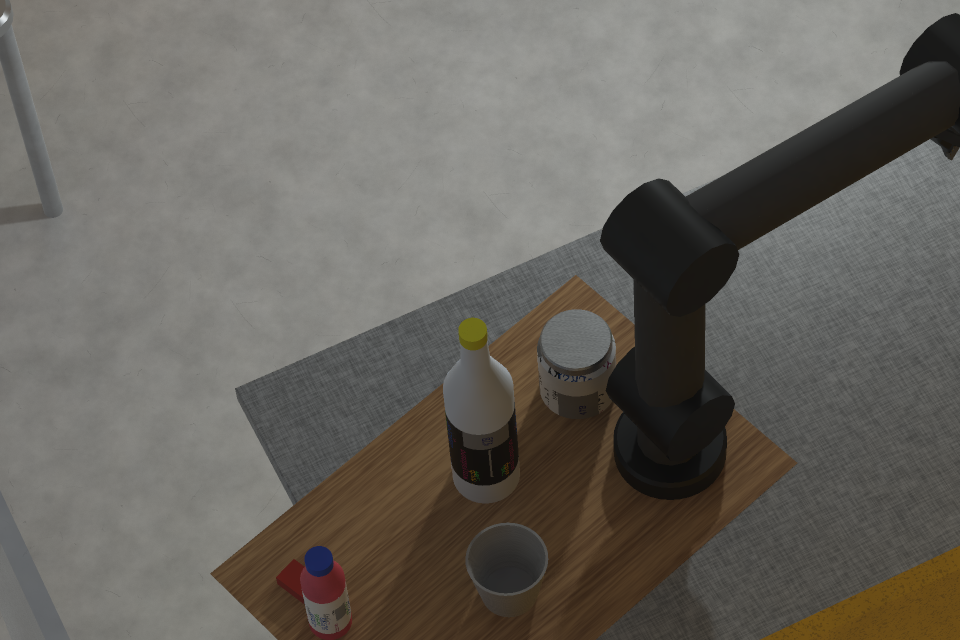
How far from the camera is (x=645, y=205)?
124.46 inches

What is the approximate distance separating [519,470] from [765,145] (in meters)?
1.152

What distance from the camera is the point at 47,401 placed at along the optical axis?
4351 millimetres

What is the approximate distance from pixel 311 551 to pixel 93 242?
4.183 feet

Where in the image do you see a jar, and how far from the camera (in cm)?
(575, 363), 348.1 cm

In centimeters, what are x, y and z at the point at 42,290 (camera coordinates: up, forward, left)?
(4.2, 445.2, 62.0)

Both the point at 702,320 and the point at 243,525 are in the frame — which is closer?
the point at 702,320

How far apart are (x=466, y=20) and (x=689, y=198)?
1.537 metres

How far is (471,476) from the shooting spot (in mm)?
3466

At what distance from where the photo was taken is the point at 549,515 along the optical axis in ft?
11.482

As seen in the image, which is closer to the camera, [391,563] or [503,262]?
[391,563]

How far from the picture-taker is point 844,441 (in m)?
3.533

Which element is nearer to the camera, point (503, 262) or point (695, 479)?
point (695, 479)

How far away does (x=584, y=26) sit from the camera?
4661 mm

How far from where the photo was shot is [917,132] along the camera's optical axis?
10.839 ft

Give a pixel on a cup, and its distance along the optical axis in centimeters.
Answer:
(507, 567), 346.2 centimeters

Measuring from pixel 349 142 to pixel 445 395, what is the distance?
1254mm

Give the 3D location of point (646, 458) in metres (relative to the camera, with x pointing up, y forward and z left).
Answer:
(-0.154, 3.493, -0.185)

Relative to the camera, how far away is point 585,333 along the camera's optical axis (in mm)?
3502
